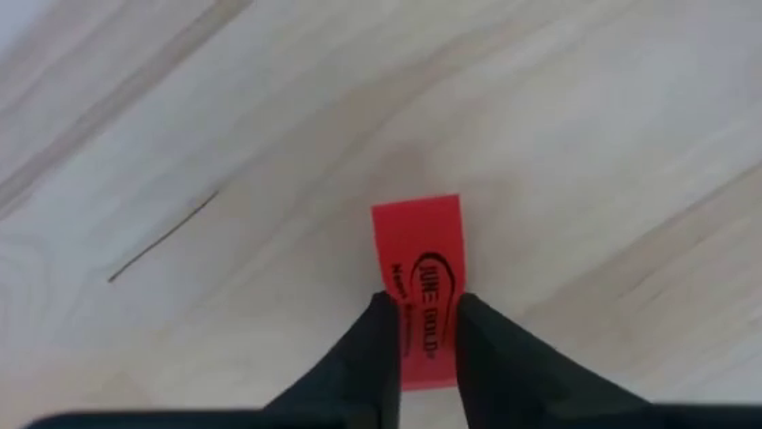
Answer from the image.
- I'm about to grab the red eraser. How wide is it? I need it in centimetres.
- 1.7 cm
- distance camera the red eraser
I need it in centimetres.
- 9.7 cm
